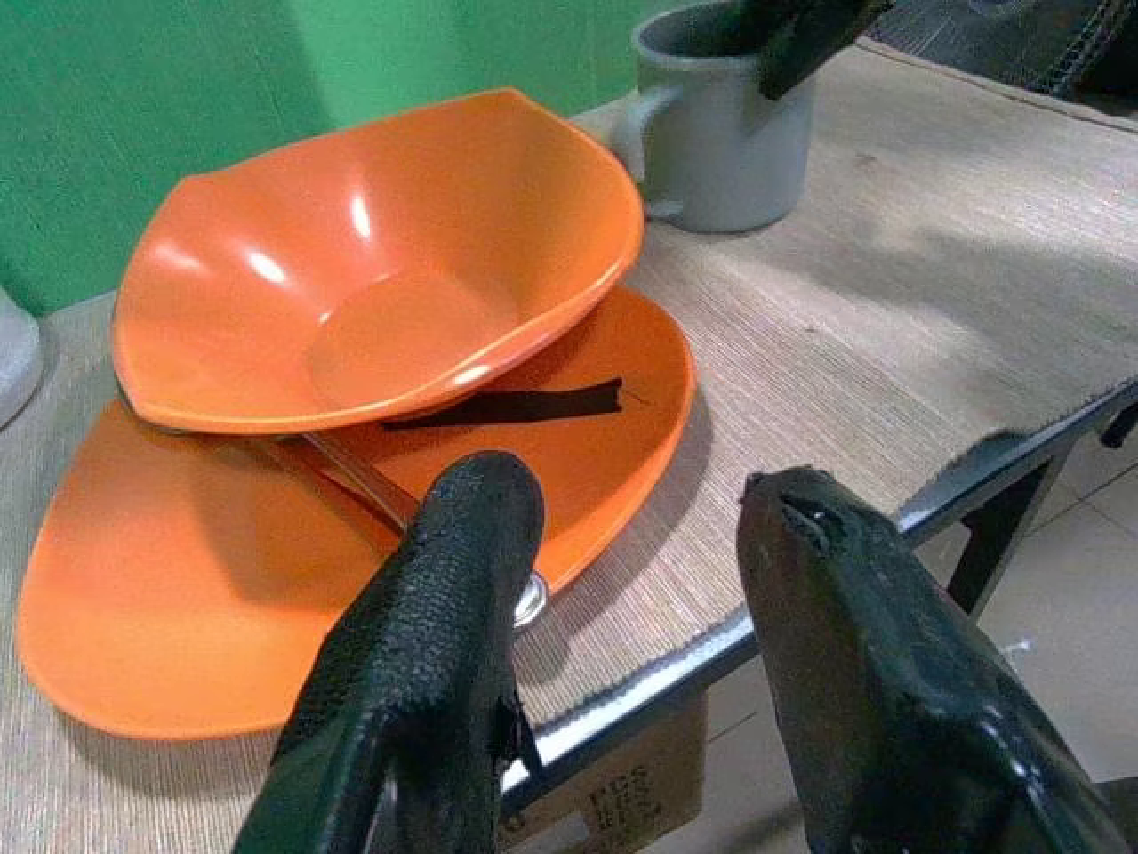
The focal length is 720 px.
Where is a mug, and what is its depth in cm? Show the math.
Pixel: (713, 152)
Edges: (630, 106), (810, 127)
Size in pixels = sqrt((810 - 630)**2 + (127 - 106)**2) = 181 px
Physical size ~ 8.0 cm
Distance = focal length * physical size / size in pixels = 720 * 8.0 / 181 = 31.8 cm
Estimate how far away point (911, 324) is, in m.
0.274
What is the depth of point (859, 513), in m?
0.077
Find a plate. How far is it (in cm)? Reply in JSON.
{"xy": [349, 276], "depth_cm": 31.7}
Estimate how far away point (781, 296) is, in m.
0.296
